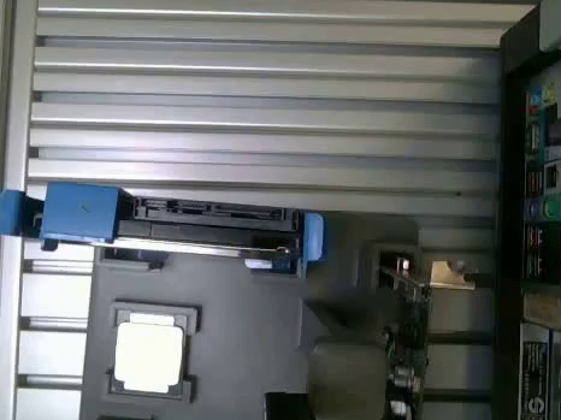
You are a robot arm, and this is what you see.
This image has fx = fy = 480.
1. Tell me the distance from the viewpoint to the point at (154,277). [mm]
The z-distance from the camera to the point at (154,277) is 310 mm.
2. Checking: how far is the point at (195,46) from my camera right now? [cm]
From the lens, the point at (195,46) is about 33.5 cm away.
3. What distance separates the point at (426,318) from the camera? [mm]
Measured from the camera, the point at (426,318) is 237 mm away.
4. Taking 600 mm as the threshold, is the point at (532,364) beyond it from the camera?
no
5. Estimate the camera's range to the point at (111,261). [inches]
The z-distance from the camera to the point at (111,261) is 10.7 in.
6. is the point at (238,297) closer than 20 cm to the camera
no
